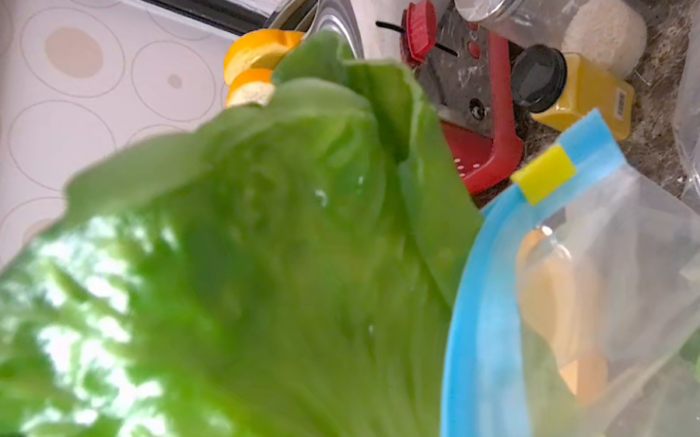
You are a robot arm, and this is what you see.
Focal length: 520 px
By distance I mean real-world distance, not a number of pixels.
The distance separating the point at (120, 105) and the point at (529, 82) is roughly 592 mm.
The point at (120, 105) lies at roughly 779 mm from the camera.
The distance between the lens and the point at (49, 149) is 735 mm.
